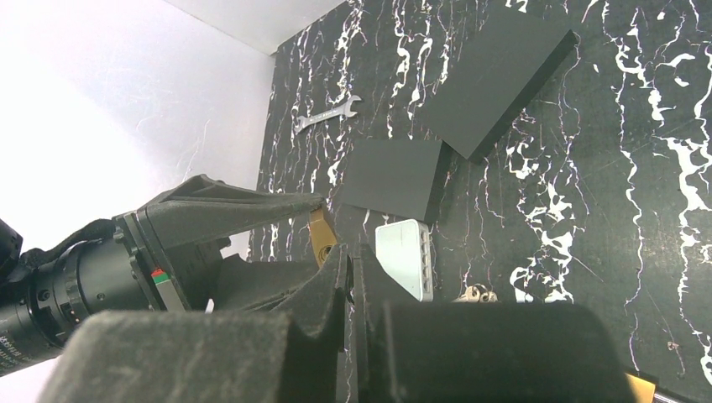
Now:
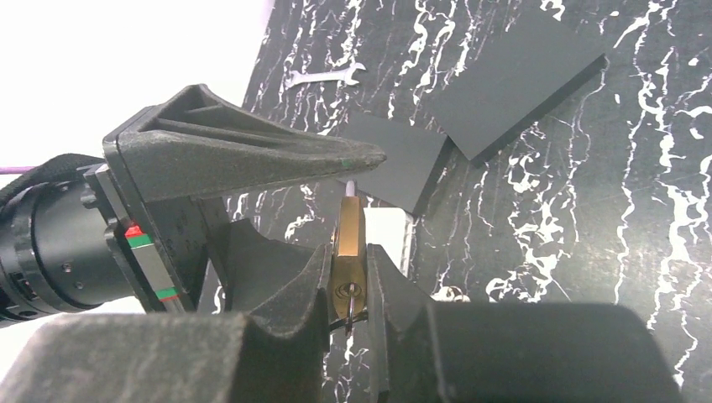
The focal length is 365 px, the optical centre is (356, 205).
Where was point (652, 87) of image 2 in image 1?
[627, 49]
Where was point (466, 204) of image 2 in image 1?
[474, 201]
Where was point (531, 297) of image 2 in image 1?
[555, 279]
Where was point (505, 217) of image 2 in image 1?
[513, 206]
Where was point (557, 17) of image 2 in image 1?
[522, 9]
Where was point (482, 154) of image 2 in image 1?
[478, 151]
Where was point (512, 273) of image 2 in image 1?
[532, 259]
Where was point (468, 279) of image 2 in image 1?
[490, 274]
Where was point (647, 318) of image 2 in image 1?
[679, 276]
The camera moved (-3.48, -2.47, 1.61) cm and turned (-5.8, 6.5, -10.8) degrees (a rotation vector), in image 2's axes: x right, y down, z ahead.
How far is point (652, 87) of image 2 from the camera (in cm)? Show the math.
Match in image 1: (627, 49)
Lens distortion: small
With the camera's turn undone = (627, 49) rotated by (5.8, -6.5, 10.8) degrees = (603, 67)
Shift in x = 603 - 652 = -49 px
Pixels from centre = 603 - 356 = 247 px
Depth = (focal length * move right - pixels from centre * move ahead) / shift = (365 * (-3.48) - 247 * 1.61) / (-49) = (-1270.2 - 397.67) / (-49) = -1667.87 / (-49) = 34.0 cm
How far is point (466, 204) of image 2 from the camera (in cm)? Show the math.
Match in image 1: (474, 201)
Lens distortion: small
With the camera's turn undone = (474, 201) rotated by (5.8, -6.5, 10.8) degrees = (432, 183)
Shift in x = 432 - 466 = -34 px
Pixels from centre = 432 - 356 = 76 px
Depth = (focal length * move right - pixels from centre * move ahead) / shift = (365 * (-3.48) - 76 * 1.61) / (-34) = (-1270.2 - 122.36) / (-34) = -1392.56 / (-34) = 41.0 cm
